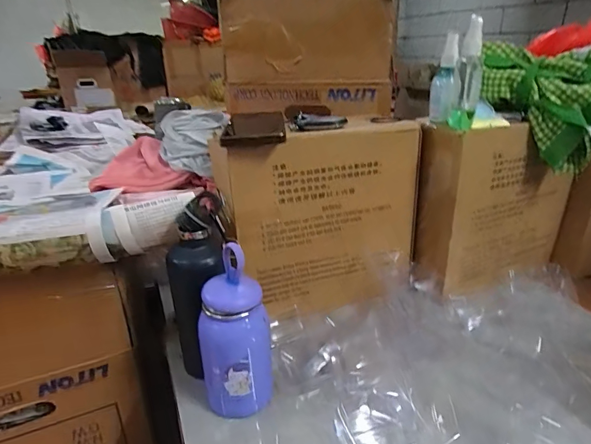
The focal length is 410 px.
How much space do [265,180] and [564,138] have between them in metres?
0.430

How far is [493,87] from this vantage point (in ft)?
2.002

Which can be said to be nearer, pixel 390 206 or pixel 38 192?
pixel 390 206

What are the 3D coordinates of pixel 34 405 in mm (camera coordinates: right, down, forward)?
(-362, 257, 588)

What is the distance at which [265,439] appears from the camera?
433 mm

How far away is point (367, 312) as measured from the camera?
56.3cm

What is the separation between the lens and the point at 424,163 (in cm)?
60.1

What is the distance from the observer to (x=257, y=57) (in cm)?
80.5

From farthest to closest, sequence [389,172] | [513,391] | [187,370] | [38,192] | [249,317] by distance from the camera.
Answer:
[38,192], [389,172], [187,370], [513,391], [249,317]

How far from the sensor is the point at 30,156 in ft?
2.979

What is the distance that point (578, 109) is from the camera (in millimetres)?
544

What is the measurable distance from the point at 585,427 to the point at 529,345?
0.123 m

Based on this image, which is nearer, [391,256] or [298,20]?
[391,256]

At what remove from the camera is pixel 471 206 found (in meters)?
0.584

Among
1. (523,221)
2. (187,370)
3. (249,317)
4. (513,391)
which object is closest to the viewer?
(249,317)

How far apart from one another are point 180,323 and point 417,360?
29.8cm

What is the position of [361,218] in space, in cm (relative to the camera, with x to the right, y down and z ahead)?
(10.0, -0.5, 60.3)

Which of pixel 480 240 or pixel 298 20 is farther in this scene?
pixel 298 20

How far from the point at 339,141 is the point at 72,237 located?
33.8cm

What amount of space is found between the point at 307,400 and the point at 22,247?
13.33 inches

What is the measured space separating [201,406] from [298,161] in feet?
1.053

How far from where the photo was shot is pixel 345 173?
22.41 inches

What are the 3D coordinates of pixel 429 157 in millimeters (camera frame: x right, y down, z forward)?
(199, -95, 592)
